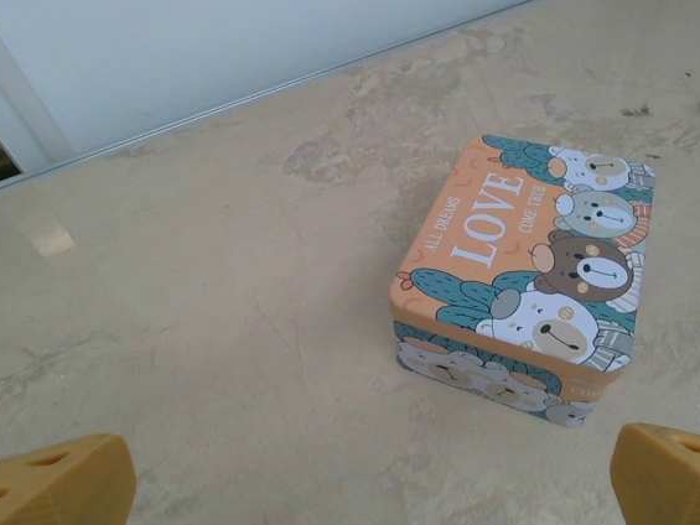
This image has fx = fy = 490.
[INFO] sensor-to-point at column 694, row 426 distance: 27 cm
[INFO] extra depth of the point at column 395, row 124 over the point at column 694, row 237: 14 cm
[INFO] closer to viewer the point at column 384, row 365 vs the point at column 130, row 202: The point at column 384, row 365
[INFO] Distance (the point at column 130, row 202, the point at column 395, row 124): 28 cm
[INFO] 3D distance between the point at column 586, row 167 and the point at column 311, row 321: 22 cm
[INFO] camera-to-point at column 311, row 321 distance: 36 cm
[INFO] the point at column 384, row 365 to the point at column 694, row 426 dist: 19 cm
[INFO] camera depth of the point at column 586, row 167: 33 cm
